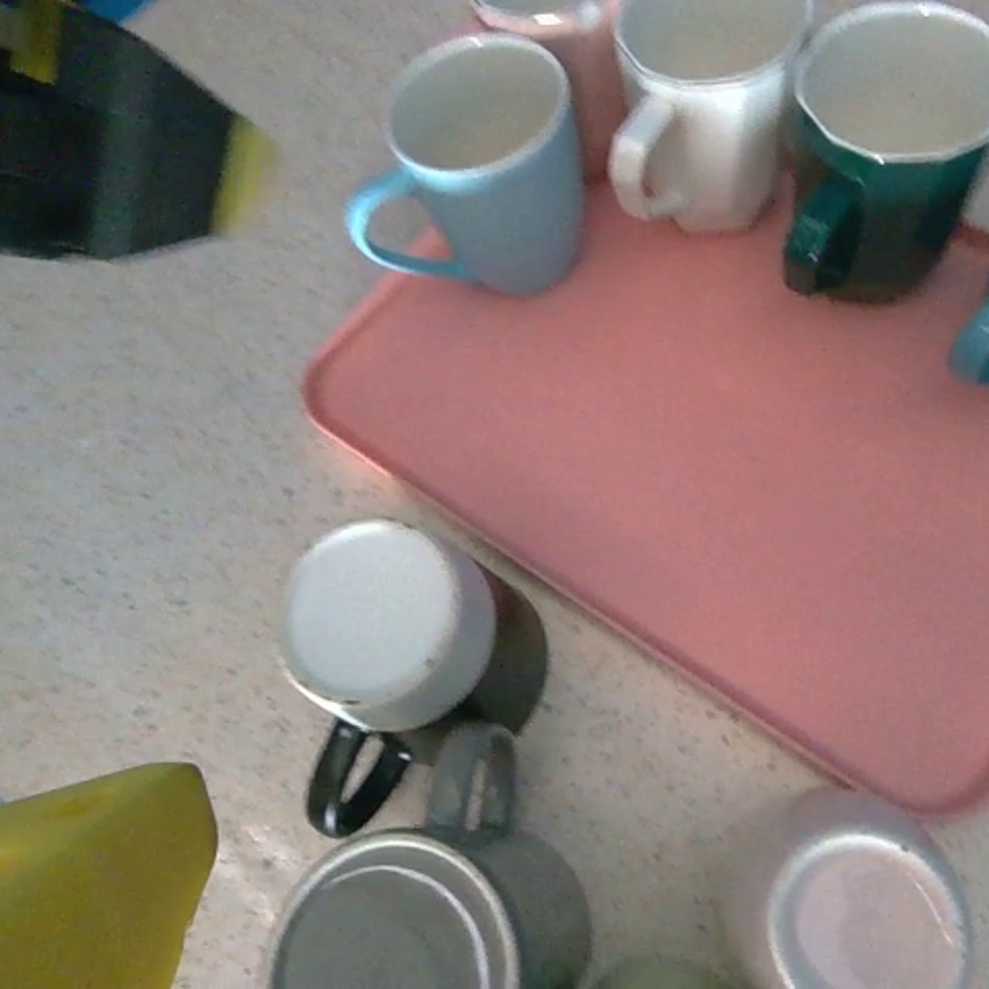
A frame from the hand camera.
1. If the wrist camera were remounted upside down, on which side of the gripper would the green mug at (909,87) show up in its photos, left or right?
left
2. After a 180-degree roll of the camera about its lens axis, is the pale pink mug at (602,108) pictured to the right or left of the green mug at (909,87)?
right
